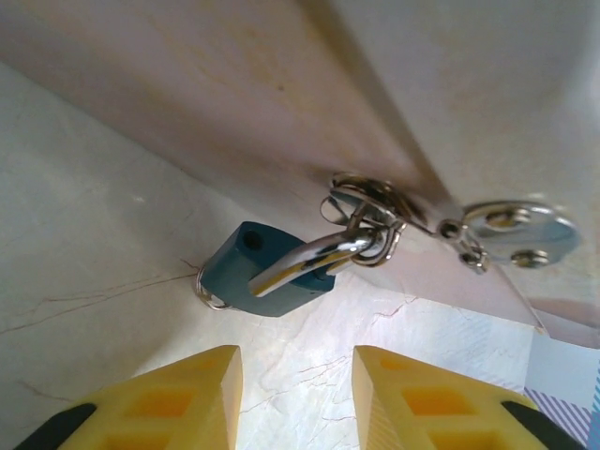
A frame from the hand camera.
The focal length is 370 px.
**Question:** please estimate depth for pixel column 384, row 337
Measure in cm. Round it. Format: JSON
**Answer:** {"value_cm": 19}

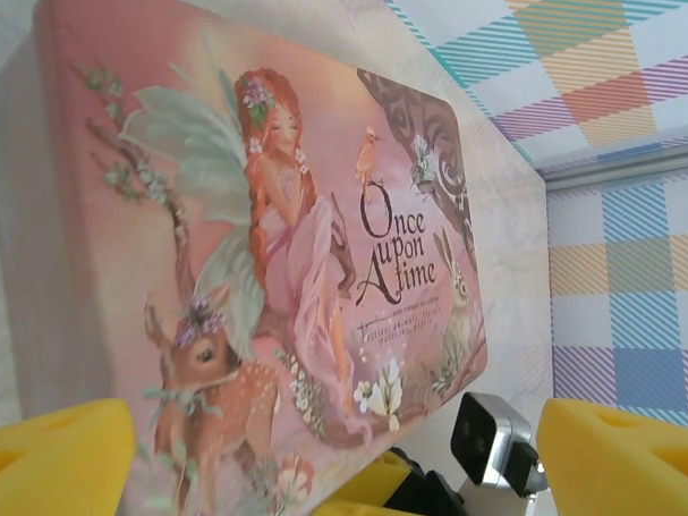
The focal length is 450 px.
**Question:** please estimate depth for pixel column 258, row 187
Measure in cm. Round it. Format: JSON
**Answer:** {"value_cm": 16}

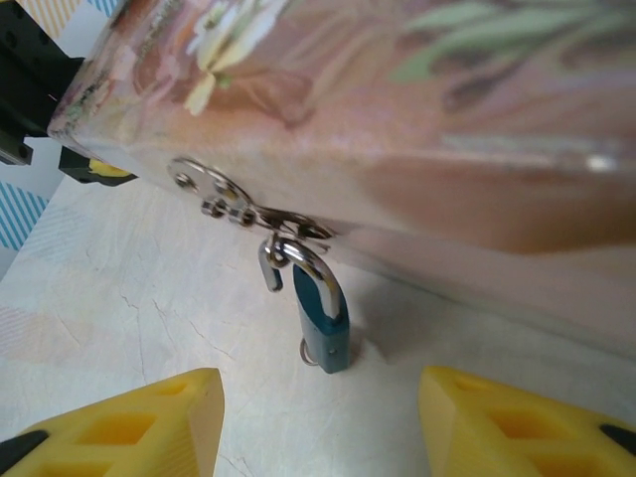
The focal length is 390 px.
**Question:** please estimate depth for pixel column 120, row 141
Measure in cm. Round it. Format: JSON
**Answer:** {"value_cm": 9}

